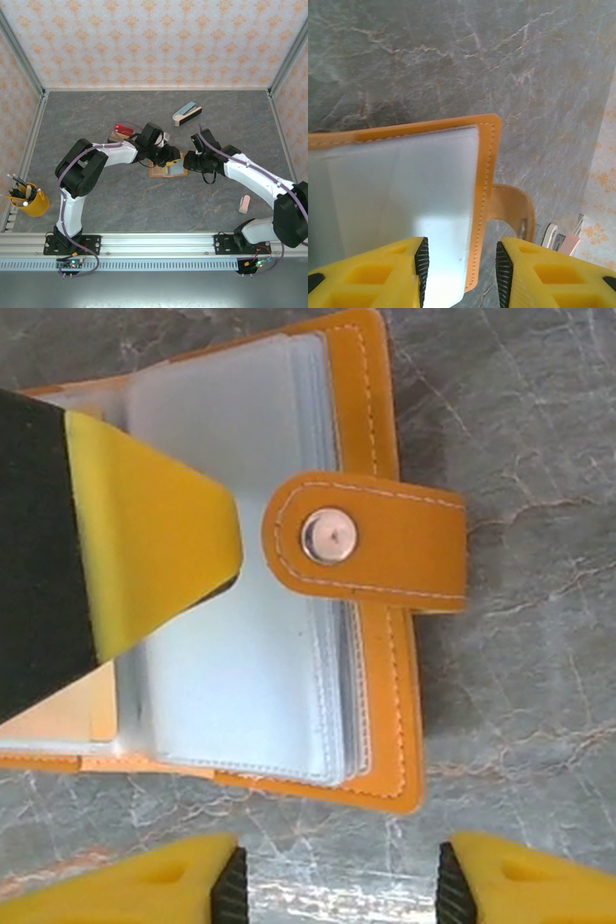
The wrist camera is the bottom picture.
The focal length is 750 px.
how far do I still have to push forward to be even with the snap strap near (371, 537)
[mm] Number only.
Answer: 57
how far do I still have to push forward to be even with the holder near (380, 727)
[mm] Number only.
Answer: 59
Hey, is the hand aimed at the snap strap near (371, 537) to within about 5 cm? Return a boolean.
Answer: true
